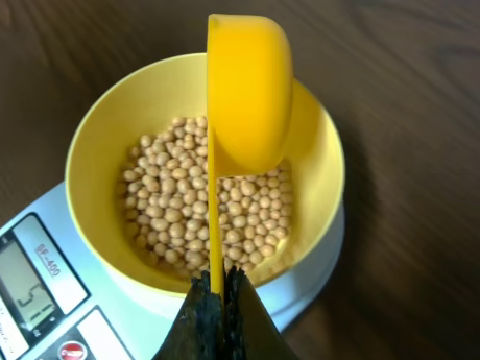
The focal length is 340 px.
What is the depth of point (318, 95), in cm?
26.2
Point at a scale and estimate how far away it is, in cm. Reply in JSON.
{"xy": [66, 319], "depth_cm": 17.9}
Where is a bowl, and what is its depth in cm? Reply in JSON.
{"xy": [159, 94], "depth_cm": 18.0}
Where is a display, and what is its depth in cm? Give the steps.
Pixel: (18, 277)
Endpoints: (8, 294), (37, 276)
Apparent size = √((37 − 8)² + (294 − 276)²) = 34 px
Real size ≈ 1.9 cm
Distance = focal length × real size ÷ apparent size = 340 × 1.9 ÷ 34 = 19.0 cm
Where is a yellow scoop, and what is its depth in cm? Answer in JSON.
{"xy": [249, 62], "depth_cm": 10.9}
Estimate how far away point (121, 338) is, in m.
0.172
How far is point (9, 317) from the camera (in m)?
0.184
